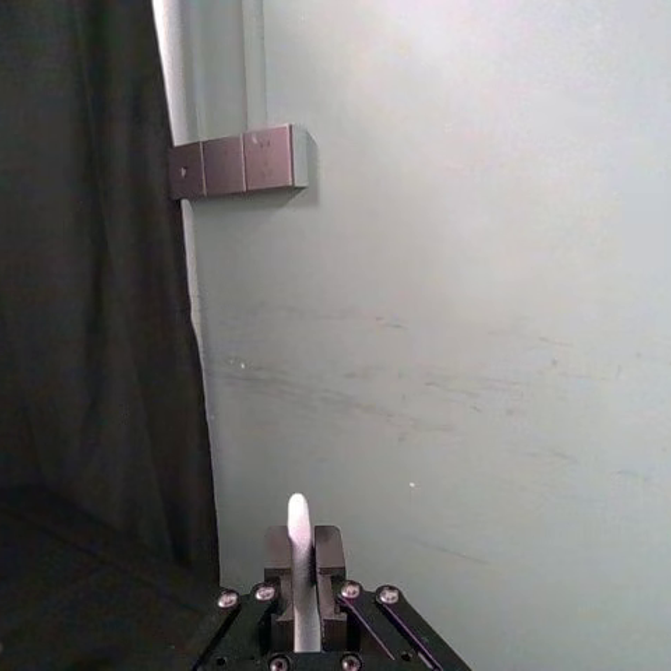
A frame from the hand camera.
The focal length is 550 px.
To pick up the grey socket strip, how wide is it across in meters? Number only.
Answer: 0.083
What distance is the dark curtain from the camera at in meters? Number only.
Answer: 0.871
